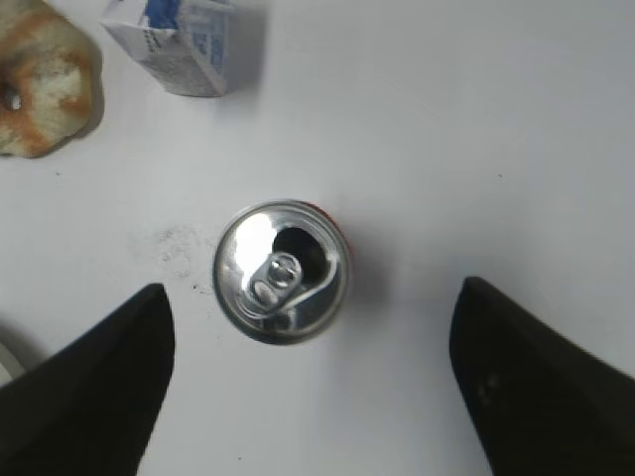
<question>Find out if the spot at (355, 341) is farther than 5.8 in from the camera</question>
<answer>yes</answer>
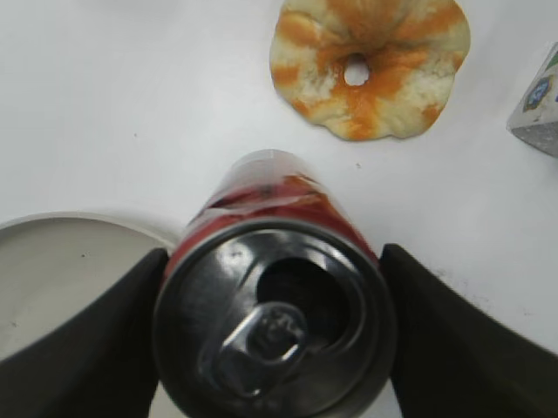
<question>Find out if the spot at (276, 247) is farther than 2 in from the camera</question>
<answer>yes</answer>
